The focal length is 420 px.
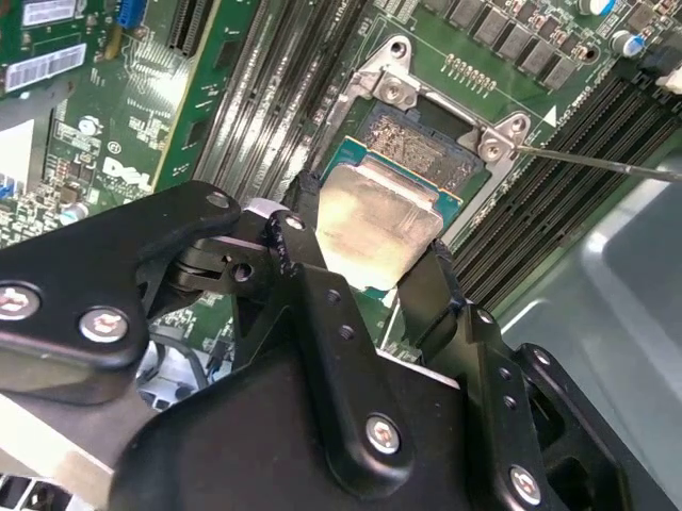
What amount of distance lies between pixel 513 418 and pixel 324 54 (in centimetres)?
13.1

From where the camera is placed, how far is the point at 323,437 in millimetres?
63

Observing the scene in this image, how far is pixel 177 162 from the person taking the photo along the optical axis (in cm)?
15.2

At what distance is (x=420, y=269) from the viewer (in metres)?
0.149

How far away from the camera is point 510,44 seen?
0.142 meters

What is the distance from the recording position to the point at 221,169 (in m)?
0.176

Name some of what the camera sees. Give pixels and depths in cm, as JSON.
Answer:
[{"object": "cpu", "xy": [378, 213], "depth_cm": 13.9}]

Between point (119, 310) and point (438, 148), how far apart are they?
136mm

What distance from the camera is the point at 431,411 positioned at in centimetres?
8.1

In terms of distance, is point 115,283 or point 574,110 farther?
point 574,110

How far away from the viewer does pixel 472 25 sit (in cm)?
14.4

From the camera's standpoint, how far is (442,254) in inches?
5.74

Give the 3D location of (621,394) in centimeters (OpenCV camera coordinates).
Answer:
(10.3, 5.1, 15.2)

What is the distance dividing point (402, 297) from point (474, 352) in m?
0.054

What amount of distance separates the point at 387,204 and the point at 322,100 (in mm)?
53

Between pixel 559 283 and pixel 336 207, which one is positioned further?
pixel 559 283

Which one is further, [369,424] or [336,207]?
[336,207]

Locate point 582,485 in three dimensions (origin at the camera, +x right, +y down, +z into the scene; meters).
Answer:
(0.051, 0.049, 0.087)
